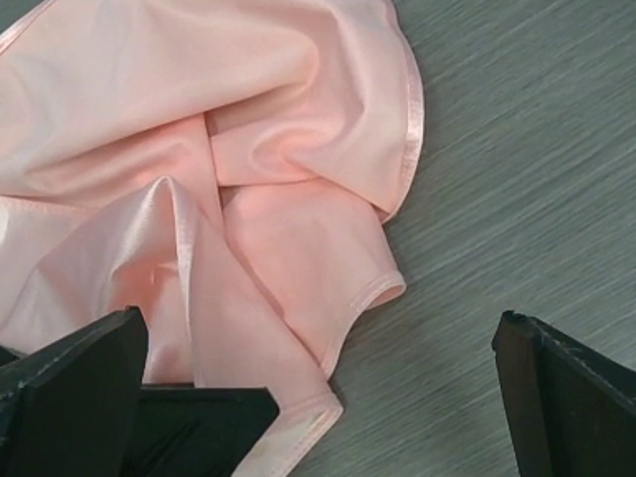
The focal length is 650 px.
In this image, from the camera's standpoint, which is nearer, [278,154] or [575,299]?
[575,299]

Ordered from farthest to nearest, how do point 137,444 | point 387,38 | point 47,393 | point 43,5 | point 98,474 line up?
1. point 43,5
2. point 387,38
3. point 137,444
4. point 98,474
5. point 47,393

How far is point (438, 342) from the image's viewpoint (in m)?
0.308

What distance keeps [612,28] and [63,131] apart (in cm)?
30.4

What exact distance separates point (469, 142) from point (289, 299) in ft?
0.401

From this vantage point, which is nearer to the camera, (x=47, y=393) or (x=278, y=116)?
(x=47, y=393)

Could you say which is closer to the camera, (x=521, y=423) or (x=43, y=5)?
(x=521, y=423)

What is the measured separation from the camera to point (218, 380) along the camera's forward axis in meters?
0.285

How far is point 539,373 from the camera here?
0.413ft

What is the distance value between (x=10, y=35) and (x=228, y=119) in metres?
0.198

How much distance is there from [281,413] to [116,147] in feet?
0.592

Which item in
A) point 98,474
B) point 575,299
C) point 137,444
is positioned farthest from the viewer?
point 575,299

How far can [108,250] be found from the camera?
318 millimetres

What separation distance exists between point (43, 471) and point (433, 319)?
9.23 inches

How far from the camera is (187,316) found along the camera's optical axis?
0.288m

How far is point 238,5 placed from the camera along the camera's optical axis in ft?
1.140

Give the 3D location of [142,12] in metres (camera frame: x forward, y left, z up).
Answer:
(0.363, 0.097, 0.125)

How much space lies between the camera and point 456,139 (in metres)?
0.335

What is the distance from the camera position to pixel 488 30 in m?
0.347

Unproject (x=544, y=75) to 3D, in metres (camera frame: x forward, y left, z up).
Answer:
(0.330, -0.116, 0.084)

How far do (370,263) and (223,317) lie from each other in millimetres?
73

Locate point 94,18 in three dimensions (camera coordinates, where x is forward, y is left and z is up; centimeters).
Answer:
(43.4, 14.8, 14.5)

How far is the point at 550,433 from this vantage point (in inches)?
4.70
